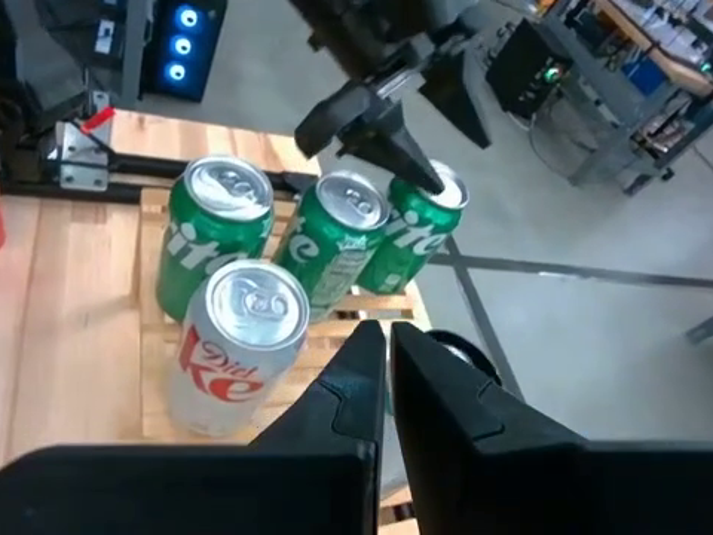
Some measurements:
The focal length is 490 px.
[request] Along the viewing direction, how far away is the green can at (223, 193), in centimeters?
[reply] about 28.1 centimeters
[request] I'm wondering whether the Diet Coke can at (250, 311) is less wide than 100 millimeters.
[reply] yes
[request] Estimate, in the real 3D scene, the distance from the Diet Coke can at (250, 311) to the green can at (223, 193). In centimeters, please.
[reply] about 7.9 centimeters
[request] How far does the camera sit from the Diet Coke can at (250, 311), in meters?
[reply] about 0.243 meters
